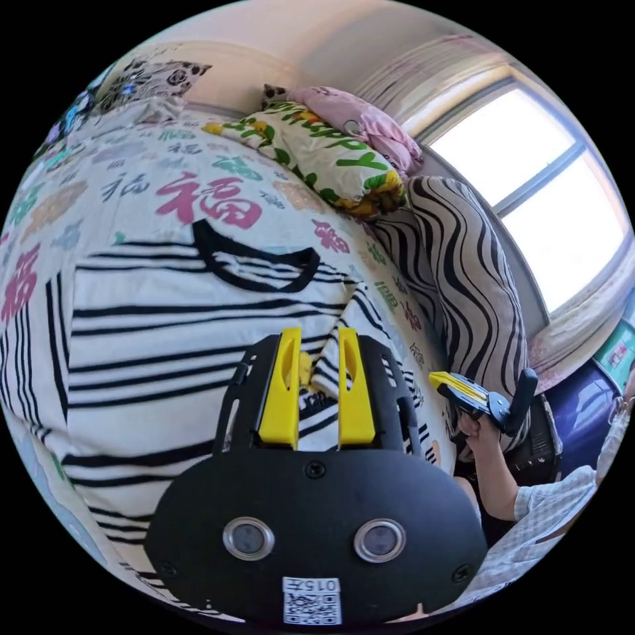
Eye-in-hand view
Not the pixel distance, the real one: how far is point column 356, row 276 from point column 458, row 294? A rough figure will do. Close to 40 centimetres.
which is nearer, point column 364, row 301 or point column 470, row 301 Point column 364, row 301 is the nearer one.
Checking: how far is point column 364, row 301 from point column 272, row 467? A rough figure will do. 39 centimetres
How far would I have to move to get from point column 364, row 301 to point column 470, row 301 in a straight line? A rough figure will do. Close to 44 centimetres.
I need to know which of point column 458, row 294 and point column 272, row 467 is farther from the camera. The more distant is point column 458, row 294.
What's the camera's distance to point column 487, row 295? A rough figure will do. Close to 47 centimetres.
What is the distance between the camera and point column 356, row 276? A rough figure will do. Around 52 centimetres.
